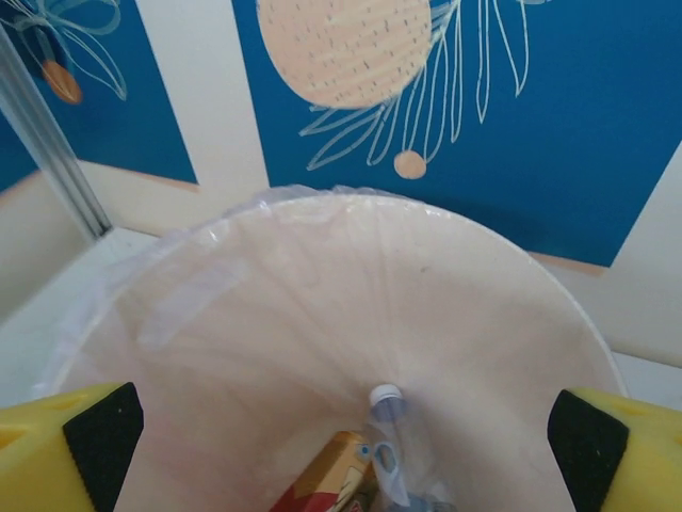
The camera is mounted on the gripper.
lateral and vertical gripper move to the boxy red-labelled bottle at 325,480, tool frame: left: 15 millimeters; down: 264 millimeters
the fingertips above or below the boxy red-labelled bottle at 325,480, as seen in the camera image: above
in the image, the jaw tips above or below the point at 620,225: below
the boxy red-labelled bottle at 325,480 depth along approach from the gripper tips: 166 millimeters
